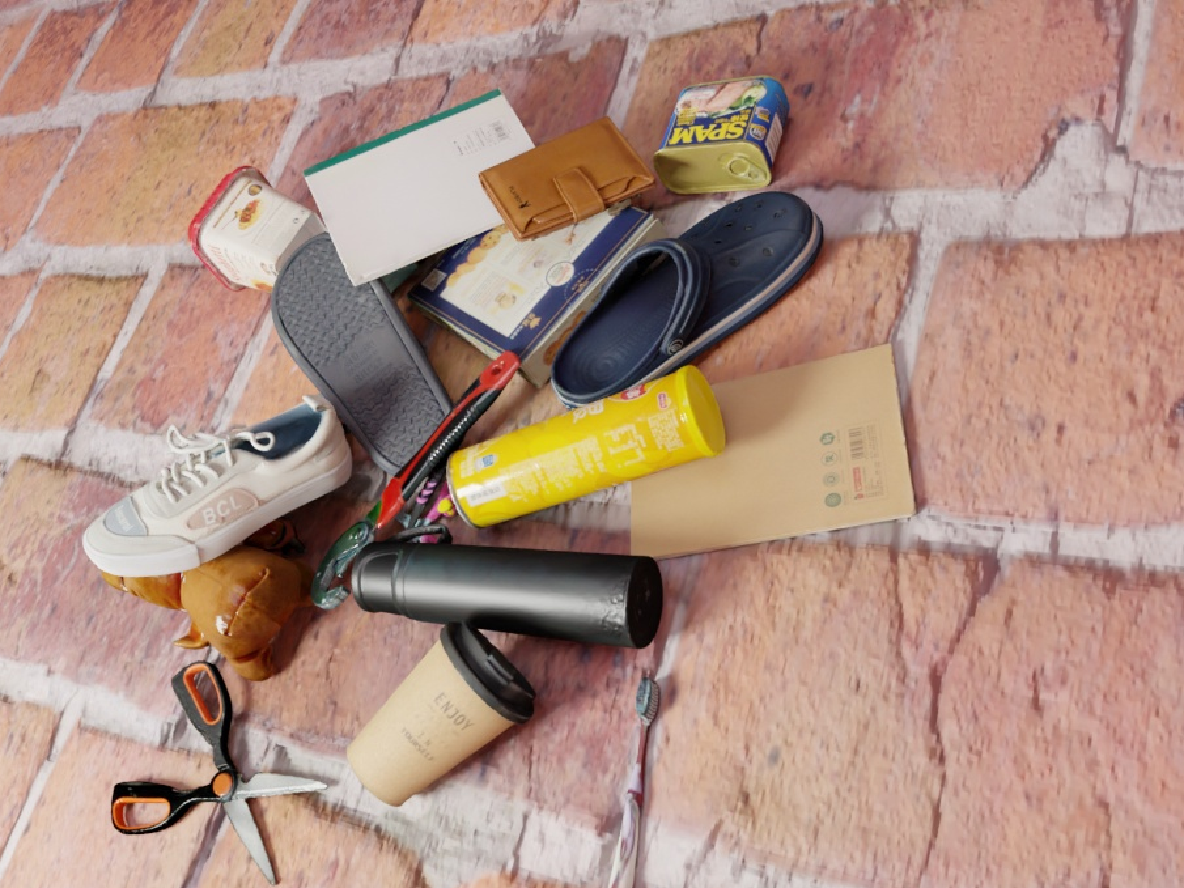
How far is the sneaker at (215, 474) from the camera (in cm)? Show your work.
Edges: (85, 554), (334, 410)
True size parallel to the image plane ≈ 24.3 cm
Apparent size = sqrt((334 - 85)^2 + (554 - 410)^2) = 288 px
Focal length ≈ 1200 px
Distance = focal length * true size / apparent size = 1200 * 24.3 / 288 = 101.2 cm
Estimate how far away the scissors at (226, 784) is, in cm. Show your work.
Edges: (211, 663), (122, 834)
True size parallel to the image plane ≈ 16.4 cm
Apparent size = sqrt((211 - 122)^2 + (834 - 663)^2) = 193 px
Distance = focal length * true size / apparent size = 1200 * 16.4 / 193 = 102.0 cm
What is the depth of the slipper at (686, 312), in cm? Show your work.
Edges: (551, 383), (812, 209)
True size parallel to the image plane ≈ 25.4 cm
Apparent size = sqrt((812 - 551)^2 + (383 - 209)^2) = 314 px
Distance = focal length * true size / apparent size = 1200 * 25.4 / 314 = 97.1 cm
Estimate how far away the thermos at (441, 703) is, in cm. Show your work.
Edges: (367, 791), (504, 655)
True size parallel to the image plane ≈ 14.3 cm
Apparent size = sqrt((504 - 367)^2 + (791 - 655)^2) = 193 px
Distance = focal length * true size / apparent size = 1200 * 14.3 / 193 = 88.9 cm
